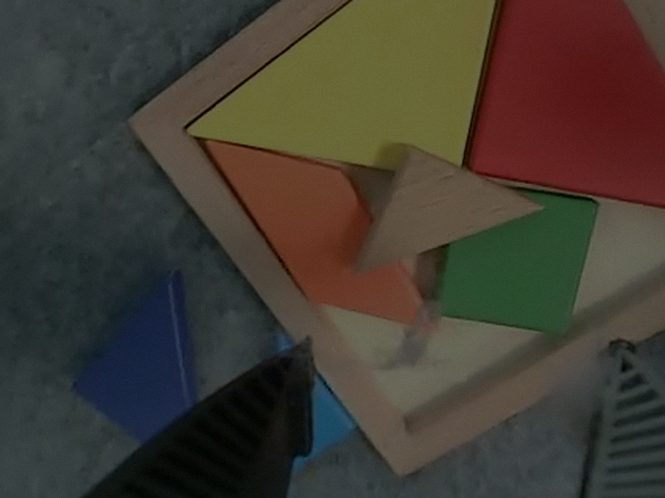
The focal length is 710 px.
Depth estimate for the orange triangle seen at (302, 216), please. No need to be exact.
About 18 centimetres
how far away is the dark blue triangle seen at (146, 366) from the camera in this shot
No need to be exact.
About 19 centimetres
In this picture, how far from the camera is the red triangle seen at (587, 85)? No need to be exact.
About 16 centimetres
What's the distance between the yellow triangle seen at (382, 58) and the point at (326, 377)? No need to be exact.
About 8 centimetres
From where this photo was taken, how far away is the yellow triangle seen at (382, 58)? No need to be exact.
About 17 centimetres
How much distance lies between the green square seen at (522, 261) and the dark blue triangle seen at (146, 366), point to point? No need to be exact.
About 10 centimetres
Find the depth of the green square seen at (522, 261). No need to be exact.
About 18 centimetres
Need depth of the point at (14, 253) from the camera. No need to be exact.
About 20 centimetres
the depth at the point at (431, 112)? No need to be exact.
About 17 centimetres
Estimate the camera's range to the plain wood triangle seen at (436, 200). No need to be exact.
About 17 centimetres
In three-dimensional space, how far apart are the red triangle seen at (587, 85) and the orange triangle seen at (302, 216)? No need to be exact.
About 7 centimetres
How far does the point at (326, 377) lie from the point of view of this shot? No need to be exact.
About 19 centimetres
